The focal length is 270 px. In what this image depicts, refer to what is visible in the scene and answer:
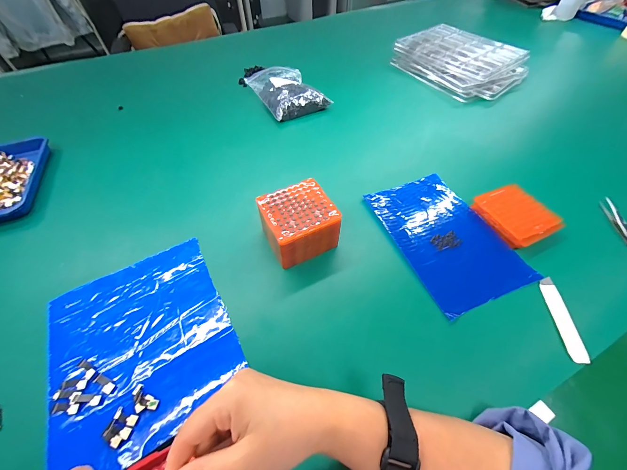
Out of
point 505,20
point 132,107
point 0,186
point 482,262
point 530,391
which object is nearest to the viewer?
point 530,391

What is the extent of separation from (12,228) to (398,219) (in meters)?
0.623

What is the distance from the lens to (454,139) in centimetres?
54.1

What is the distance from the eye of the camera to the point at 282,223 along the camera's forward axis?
335mm

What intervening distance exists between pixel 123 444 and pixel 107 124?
75.2 cm

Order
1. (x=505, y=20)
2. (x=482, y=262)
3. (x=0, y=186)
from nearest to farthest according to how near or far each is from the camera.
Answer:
1. (x=482, y=262)
2. (x=0, y=186)
3. (x=505, y=20)

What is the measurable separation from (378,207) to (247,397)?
0.333 m

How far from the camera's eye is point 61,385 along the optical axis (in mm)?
292

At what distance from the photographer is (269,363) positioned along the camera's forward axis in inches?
11.78

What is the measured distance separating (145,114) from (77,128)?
0.819 feet

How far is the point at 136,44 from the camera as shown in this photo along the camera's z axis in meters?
1.246

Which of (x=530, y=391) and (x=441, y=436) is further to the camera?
(x=530, y=391)

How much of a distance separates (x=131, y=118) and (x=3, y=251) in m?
0.491

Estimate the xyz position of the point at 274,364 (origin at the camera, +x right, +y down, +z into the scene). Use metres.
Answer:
(-0.044, 0.145, 0.300)

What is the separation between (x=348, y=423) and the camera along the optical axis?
19.4 centimetres

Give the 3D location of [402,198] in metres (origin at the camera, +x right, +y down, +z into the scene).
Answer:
(0.147, -0.061, 0.445)

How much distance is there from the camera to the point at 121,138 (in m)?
0.718

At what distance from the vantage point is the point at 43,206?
453mm

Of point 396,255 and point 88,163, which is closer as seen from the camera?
point 396,255

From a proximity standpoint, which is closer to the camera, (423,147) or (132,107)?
(423,147)

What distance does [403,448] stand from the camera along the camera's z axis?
0.631 ft

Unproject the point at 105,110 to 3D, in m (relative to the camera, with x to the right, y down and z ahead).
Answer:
(-0.557, -0.334, 0.717)

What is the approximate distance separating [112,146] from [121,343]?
0.584m
